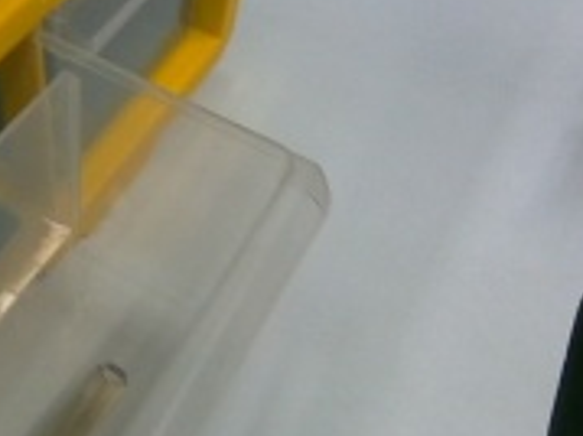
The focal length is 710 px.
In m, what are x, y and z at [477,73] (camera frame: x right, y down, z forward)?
(0.089, -0.071, 0.389)

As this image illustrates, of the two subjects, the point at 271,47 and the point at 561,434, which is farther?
the point at 271,47

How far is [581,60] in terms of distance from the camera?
0.412 meters

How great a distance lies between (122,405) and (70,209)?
7.2 centimetres

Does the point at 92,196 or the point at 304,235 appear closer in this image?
the point at 304,235

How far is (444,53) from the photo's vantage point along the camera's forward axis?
15.50 inches

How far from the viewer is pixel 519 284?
12.33 inches

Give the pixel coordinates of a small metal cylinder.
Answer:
(79, 421)

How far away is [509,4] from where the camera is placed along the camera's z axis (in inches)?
16.92

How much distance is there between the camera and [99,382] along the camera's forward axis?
0.793ft

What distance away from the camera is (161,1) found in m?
0.280

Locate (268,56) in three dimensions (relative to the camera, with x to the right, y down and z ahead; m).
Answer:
(-0.014, -0.080, 0.366)

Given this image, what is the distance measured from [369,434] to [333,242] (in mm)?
83

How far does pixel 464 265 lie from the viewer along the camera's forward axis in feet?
1.025

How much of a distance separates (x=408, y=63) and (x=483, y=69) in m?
0.038

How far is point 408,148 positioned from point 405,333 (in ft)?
0.324

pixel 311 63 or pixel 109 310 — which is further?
pixel 311 63

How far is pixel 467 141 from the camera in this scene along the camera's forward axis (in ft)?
1.176
